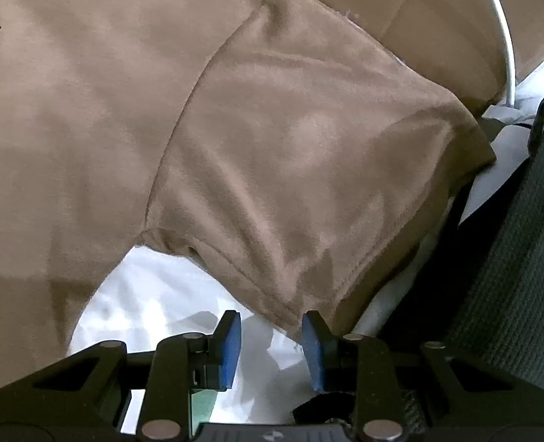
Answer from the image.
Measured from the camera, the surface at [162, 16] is 24 centimeters away.
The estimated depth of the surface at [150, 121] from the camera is 21 centimeters.
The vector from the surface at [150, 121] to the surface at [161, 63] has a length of 5 centimeters.
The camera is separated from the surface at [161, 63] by 23 centimeters.
